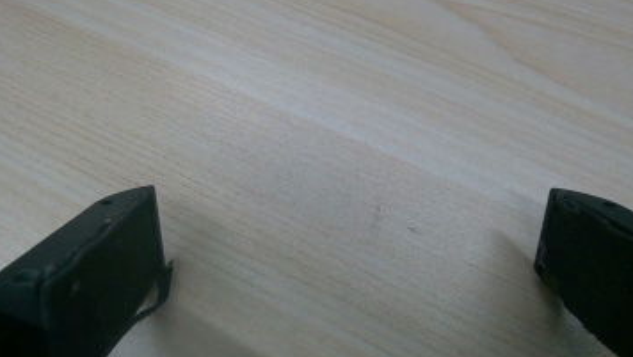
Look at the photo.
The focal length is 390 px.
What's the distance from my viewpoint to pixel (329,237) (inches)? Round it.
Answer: 4 inches
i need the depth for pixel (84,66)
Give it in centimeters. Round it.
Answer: 13 centimeters
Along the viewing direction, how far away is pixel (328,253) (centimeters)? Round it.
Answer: 10 centimeters
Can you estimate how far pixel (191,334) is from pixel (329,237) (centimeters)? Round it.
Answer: 4 centimeters
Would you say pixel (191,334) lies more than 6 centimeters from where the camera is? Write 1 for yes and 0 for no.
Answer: 1
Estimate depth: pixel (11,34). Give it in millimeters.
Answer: 134 millimeters
